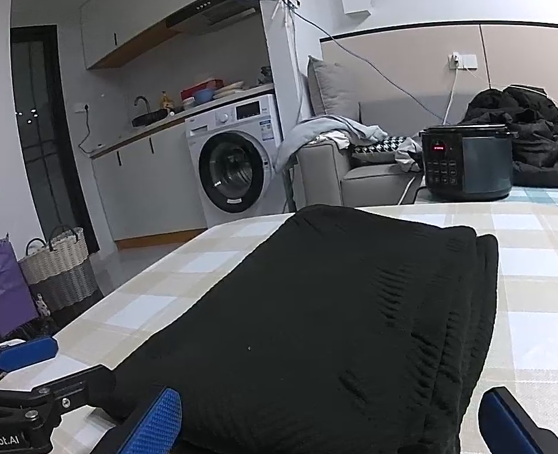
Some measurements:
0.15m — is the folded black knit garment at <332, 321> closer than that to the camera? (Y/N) N
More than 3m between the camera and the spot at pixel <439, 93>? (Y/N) N
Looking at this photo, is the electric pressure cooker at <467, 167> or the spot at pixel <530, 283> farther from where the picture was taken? the electric pressure cooker at <467, 167>
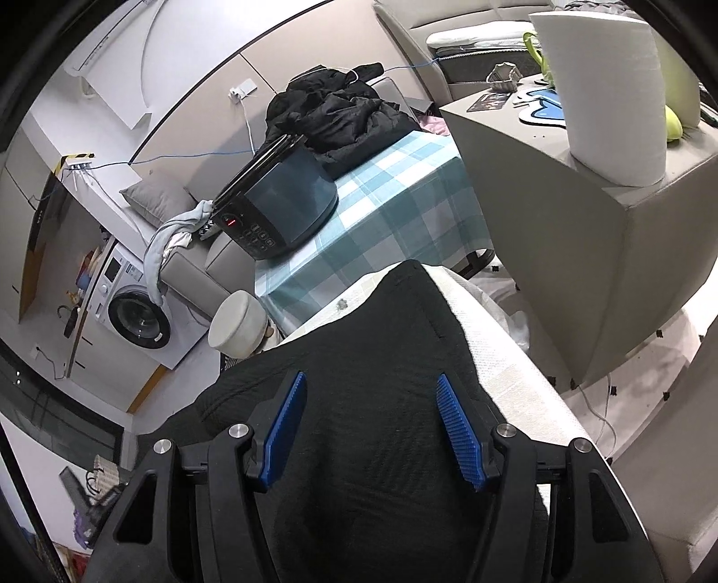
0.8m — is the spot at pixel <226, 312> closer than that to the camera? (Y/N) N
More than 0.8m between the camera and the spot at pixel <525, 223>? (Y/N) N
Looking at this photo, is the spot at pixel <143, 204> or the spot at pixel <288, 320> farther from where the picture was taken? the spot at pixel <143, 204>
